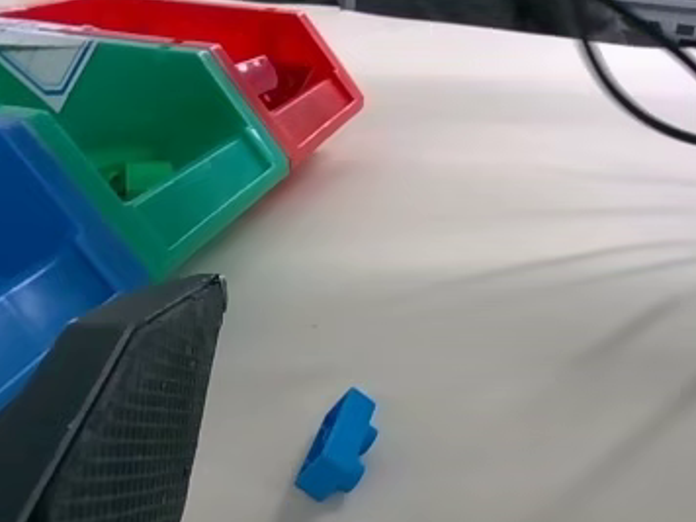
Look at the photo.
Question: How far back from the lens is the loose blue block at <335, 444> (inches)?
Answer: 8.5

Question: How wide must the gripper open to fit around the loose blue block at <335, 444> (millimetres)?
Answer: 15

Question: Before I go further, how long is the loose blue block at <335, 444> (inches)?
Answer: 1.4

